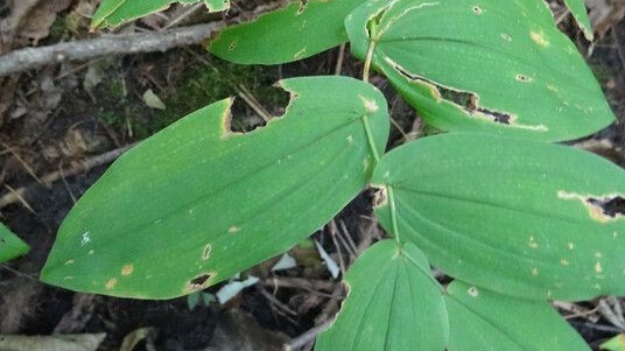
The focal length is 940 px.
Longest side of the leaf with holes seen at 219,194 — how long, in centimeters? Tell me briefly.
10.2 cm.
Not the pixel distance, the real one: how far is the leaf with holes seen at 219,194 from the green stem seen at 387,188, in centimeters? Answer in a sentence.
It's about 4.8 cm.
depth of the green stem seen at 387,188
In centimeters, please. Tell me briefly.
Maybe 26.6 cm.
